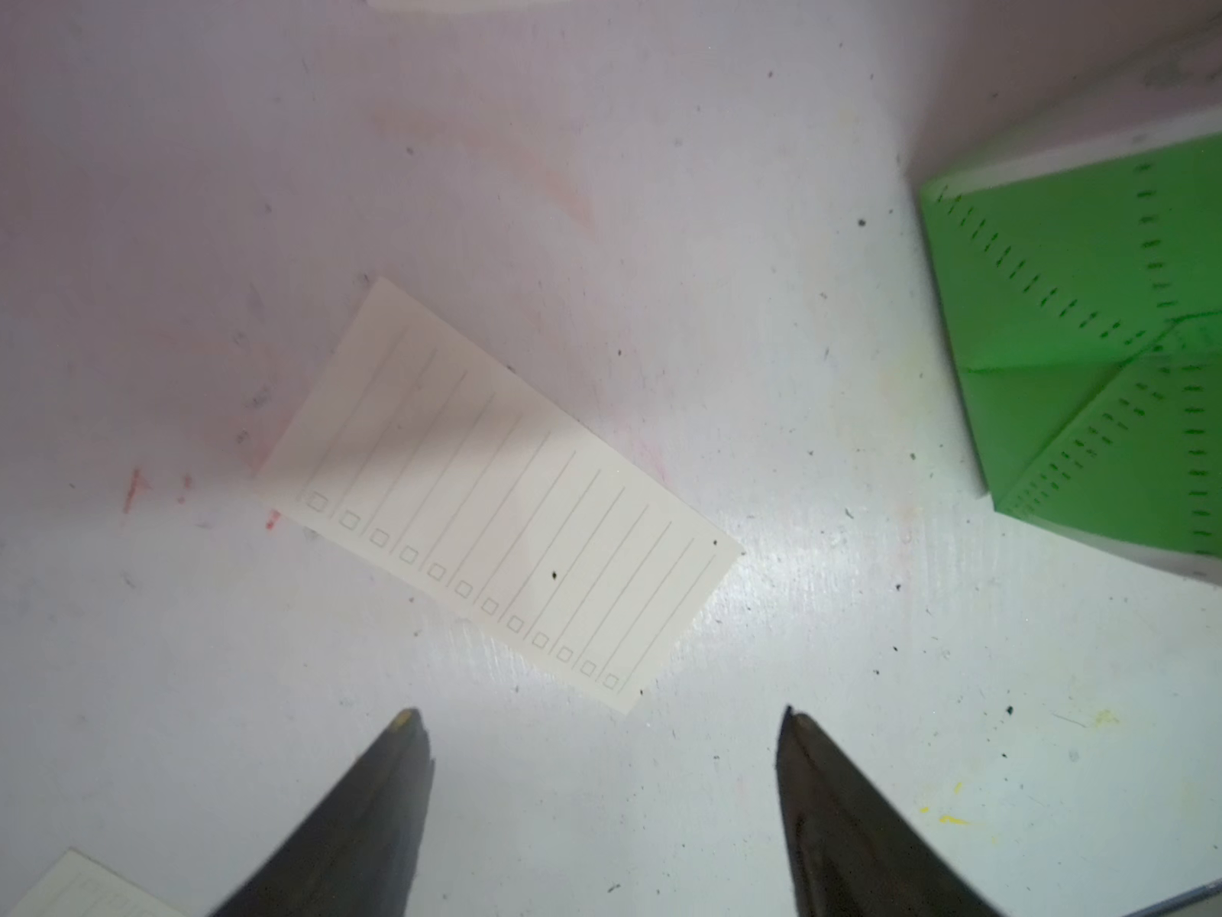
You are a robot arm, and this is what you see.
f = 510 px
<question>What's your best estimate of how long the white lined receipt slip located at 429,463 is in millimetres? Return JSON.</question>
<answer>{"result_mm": 137}</answer>
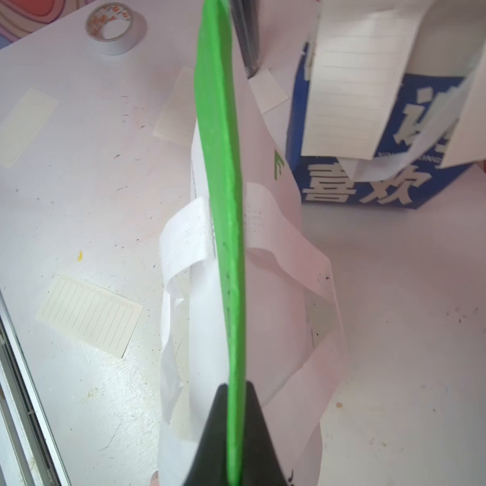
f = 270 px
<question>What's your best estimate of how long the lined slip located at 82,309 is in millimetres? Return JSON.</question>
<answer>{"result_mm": 137}</answer>
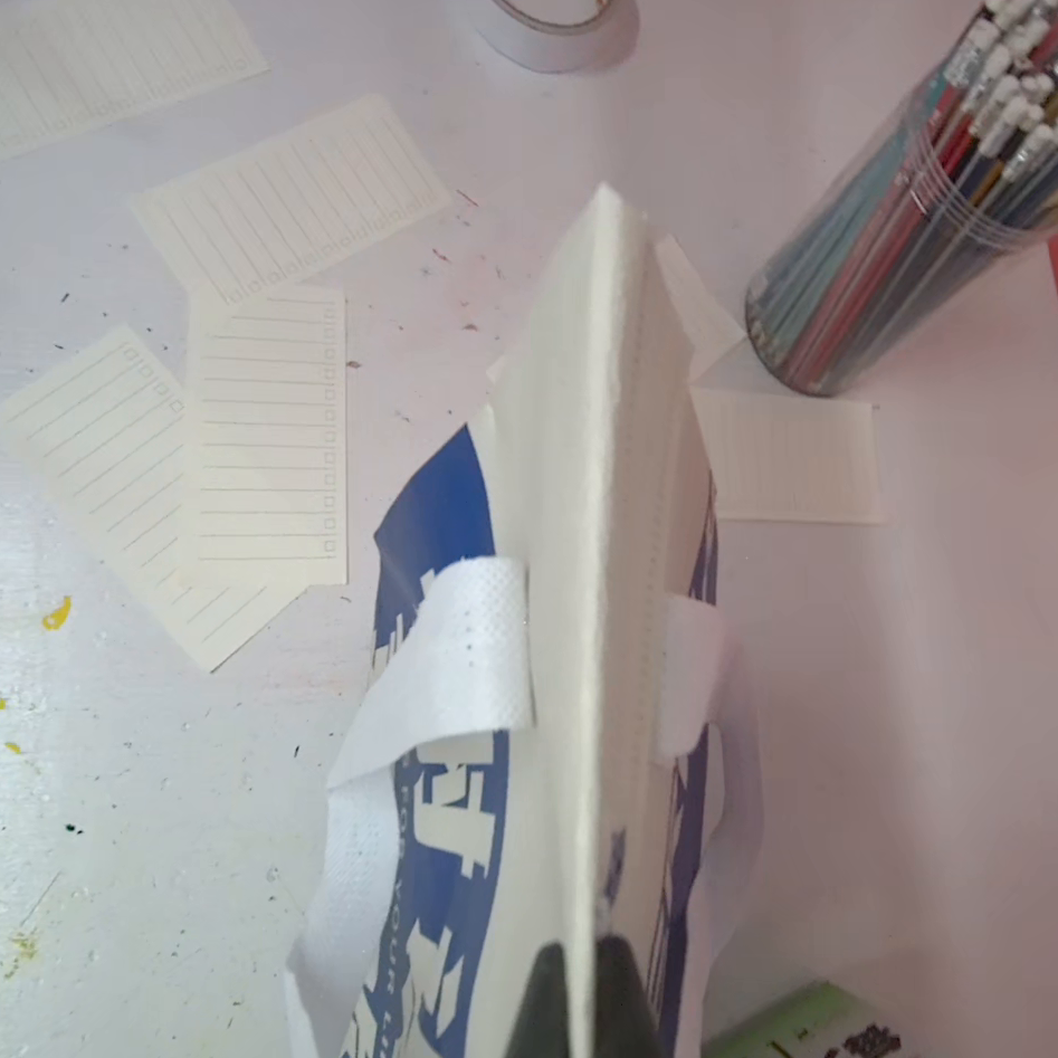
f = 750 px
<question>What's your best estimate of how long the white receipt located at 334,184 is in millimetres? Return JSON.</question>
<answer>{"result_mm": 138}</answer>
